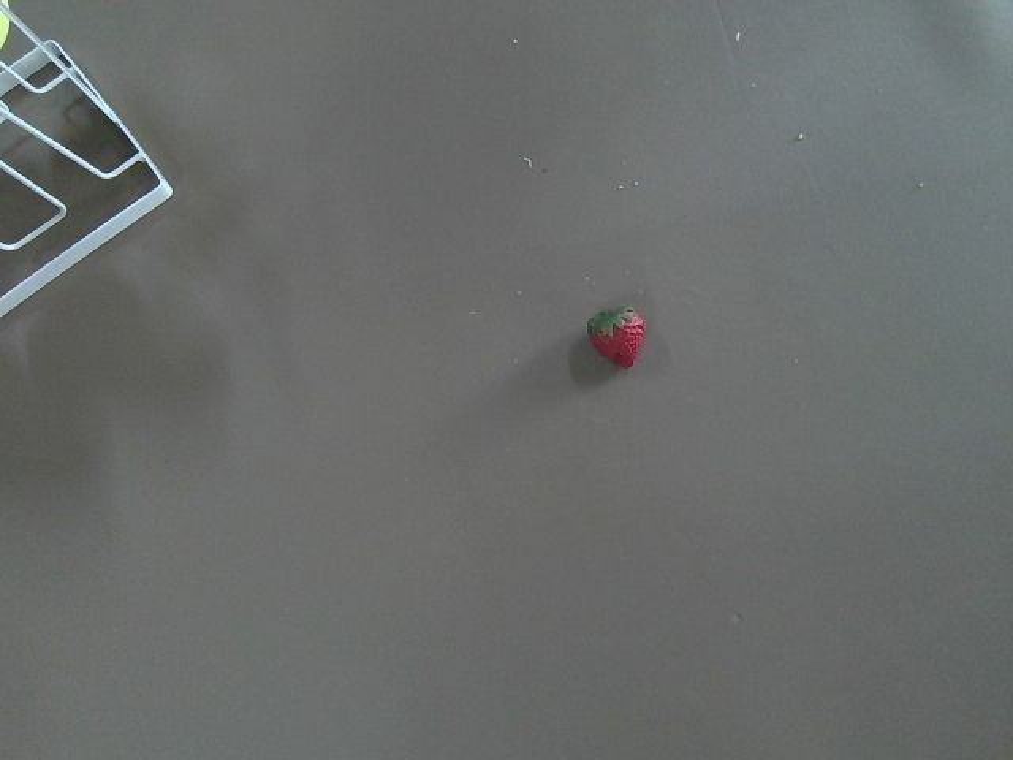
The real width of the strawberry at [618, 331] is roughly 3.2 cm.
